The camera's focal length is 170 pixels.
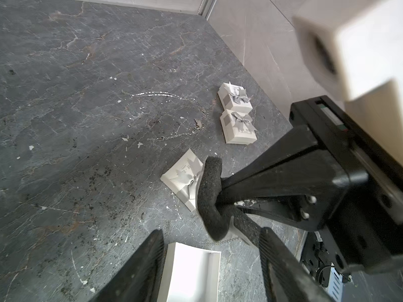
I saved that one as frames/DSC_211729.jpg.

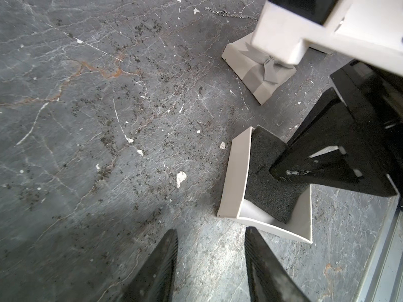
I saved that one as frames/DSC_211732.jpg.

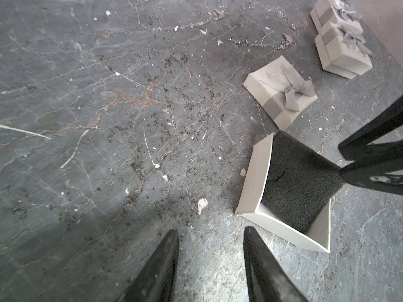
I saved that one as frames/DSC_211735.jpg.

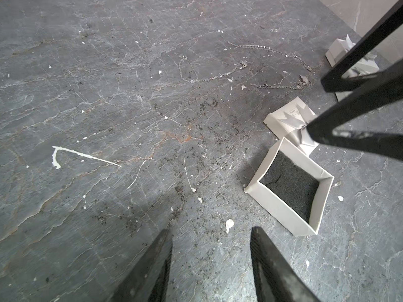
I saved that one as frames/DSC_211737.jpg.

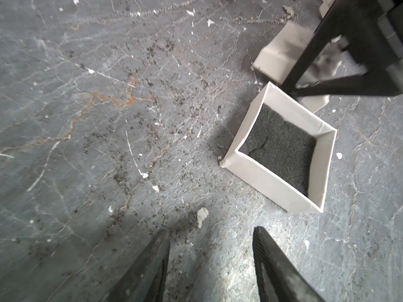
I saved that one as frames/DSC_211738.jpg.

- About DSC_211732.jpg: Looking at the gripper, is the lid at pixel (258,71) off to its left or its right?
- From what I can see, right.
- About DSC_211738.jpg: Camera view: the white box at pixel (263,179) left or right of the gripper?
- Confirmed: right.
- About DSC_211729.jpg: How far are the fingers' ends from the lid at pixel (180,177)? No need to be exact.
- I estimate 0.19 m.
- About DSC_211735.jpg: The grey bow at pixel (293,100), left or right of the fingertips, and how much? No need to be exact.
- Something like 0.09 m right.
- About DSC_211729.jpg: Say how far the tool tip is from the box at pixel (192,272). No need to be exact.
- Approximately 0.20 m.
